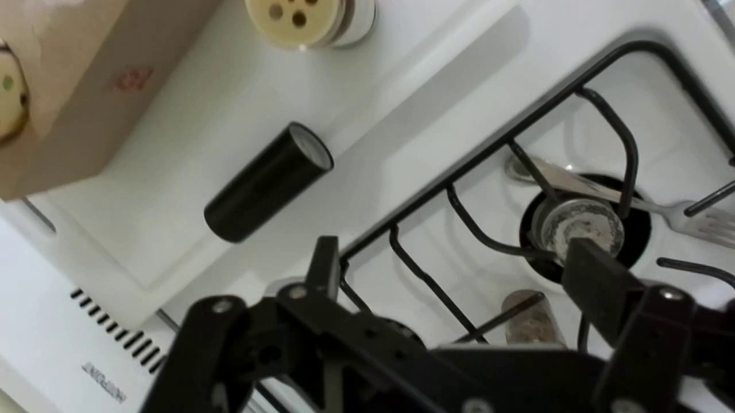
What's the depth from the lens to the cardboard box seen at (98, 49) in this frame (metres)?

0.220 metres

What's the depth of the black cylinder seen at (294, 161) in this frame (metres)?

0.268 metres

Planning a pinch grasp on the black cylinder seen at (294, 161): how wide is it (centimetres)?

3.7 centimetres

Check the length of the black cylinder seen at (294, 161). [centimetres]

9.8 centimetres

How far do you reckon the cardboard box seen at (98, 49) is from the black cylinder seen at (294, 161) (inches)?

4.6 inches

